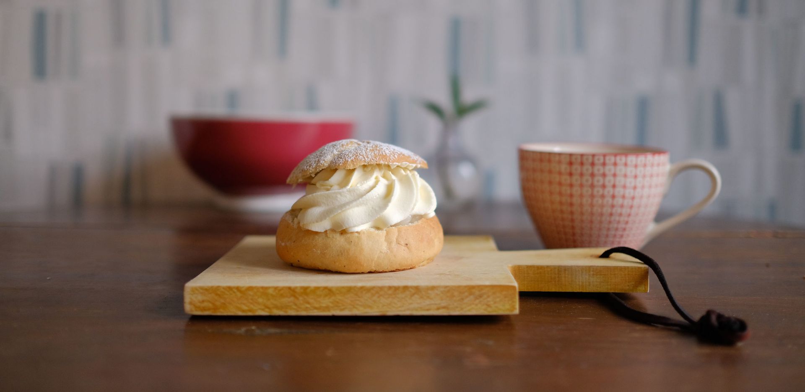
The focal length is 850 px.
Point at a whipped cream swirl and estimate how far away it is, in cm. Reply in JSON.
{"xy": [364, 198], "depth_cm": 43.7}
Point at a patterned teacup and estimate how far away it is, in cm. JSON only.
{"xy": [601, 193], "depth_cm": 49.2}
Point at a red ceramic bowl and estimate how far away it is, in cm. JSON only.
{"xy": [253, 148], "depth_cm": 68.0}
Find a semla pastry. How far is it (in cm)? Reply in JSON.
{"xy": [361, 211], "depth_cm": 43.2}
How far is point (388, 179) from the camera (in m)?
0.46
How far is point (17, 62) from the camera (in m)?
0.79
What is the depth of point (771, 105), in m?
0.79
